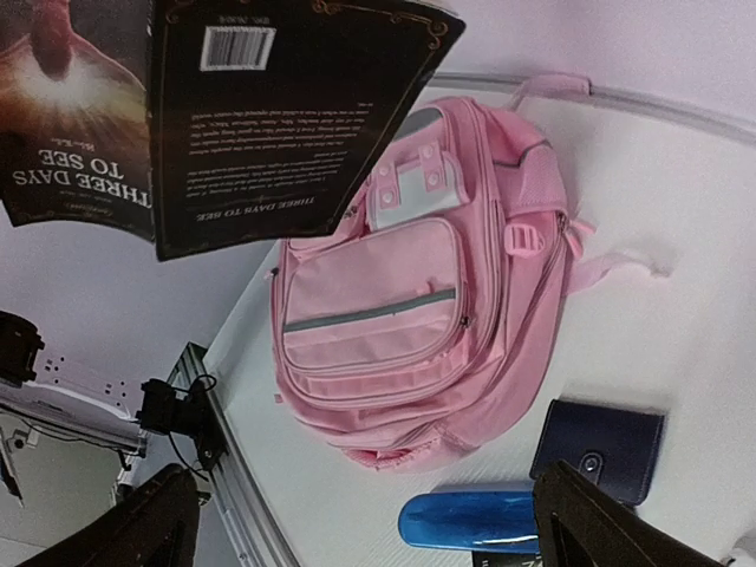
Trading the positions of the book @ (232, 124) and the navy wallet, which of them, the navy wallet or the book, moves to the left? The navy wallet
Which side of the navy wallet needs a block so the book can't slide sideways into it, left or right, from the camera's view? Left
Would the navy wallet have a smaller row number than the book in an image array where row 0 is the top? No
By the rule that equal-sized things look smaller with distance, which of two equal-sized objects at these positions would seem smallest, the navy wallet or the book? The navy wallet
If the gripper's lateral error is its position minus the grey reflective strip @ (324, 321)'s, with leftward positive in the camera view, is that error negative or positive? Negative
If this image were a map with north pointing down, which of the grey reflective strip or the book would lie further north? The grey reflective strip
